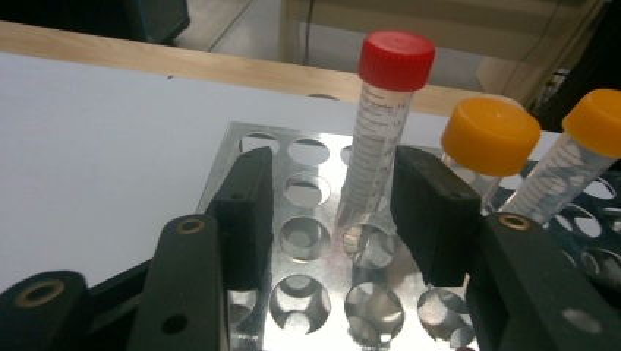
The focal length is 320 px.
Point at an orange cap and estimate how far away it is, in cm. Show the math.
Pixel: (592, 123)
Edges: (591, 91), (591, 149)
Size in the image = 149 - 91 = 58 px
Real size ≈ 1.8 cm
Distance from the camera = focal length · real size / size in the image = 320 · 1.8 / 58 = 9.9 cm
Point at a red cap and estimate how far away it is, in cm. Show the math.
Pixel: (397, 54)
Edges: (363, 52), (429, 69)
Size in the image = √((429 - 363)² + (69 - 52)²) = 68 px
Real size ≈ 2.0 cm
Distance from the camera = focal length · real size / size in the image = 320 · 2.0 / 68 = 9.4 cm
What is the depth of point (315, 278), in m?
0.091
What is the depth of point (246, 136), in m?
0.150
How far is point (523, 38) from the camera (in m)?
1.266
